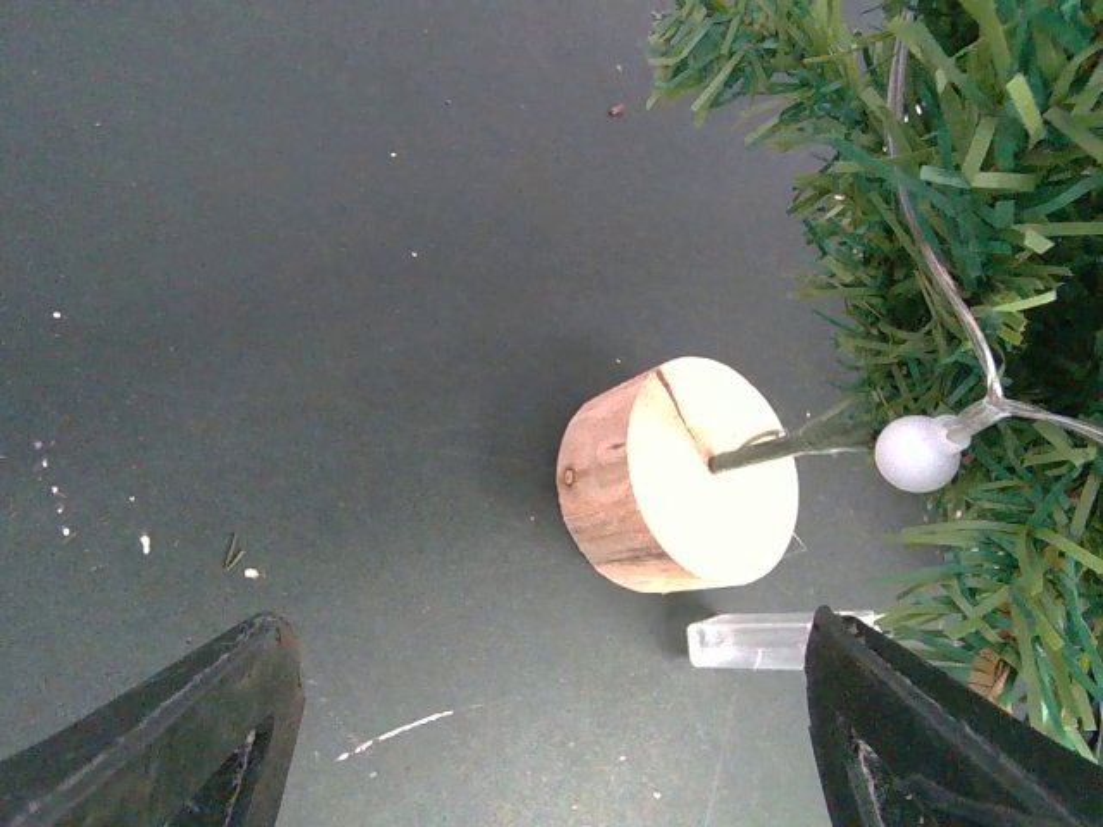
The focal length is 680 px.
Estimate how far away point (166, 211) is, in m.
0.235
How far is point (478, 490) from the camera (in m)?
0.270
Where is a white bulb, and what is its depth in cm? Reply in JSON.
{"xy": [917, 457], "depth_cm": 13.0}
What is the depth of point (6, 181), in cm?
21.2
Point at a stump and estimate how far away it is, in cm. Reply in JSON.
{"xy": [660, 524], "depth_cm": 24.9}
